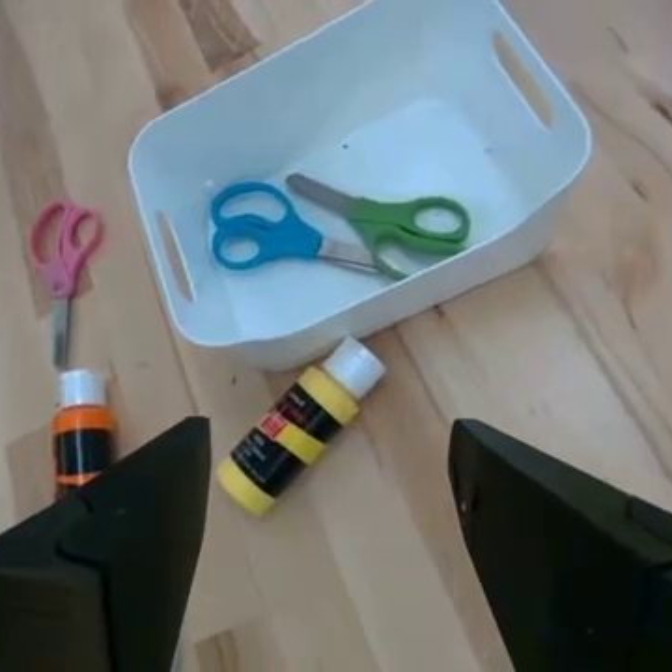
<question>What distance along the pointing axis separates the jaws from the yellow bottle at (280, 448) in meters?</question>
<answer>about 0.165 metres</answer>
<question>Is the closest approach of the TCP's axis to the yellow bottle at (280, 448) within 0.05 metres? Return a boolean.</question>
<answer>false</answer>
<question>Are my finger tips less than 0.36 metres off from the blue scissors at (284, 239)? Return a boolean.</question>
<answer>true</answer>
